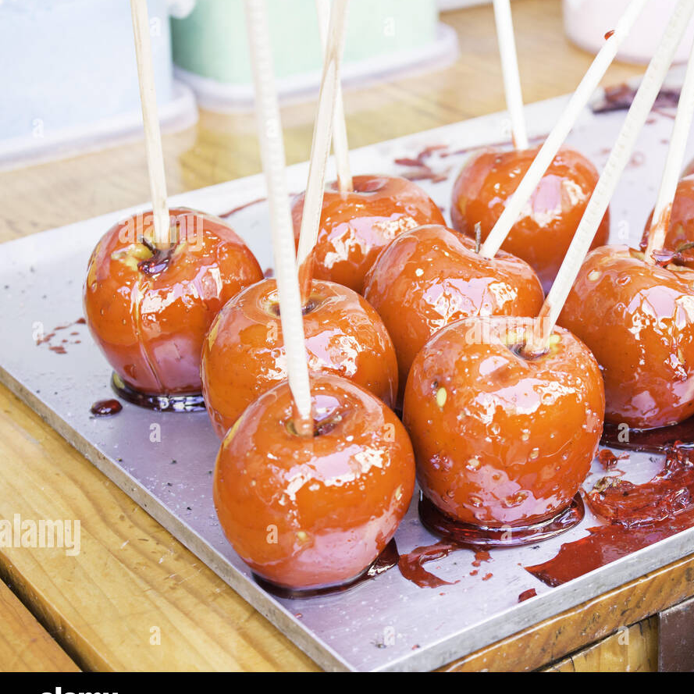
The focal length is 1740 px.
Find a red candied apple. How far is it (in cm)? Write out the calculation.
Pixel: (314, 485)
Endpoints: (257, 575), (371, 394)
Size in pixels = √((371 − 257)² + (575 − 394)²) = 214 px
Real size ≈ 7.1 cm
Depth = focal length × real size ÷ size in pixels = 1740 × 7.1 ÷ 214 = 57.7 cm
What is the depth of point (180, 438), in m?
0.680
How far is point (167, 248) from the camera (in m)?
0.679
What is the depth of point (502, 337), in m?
0.608
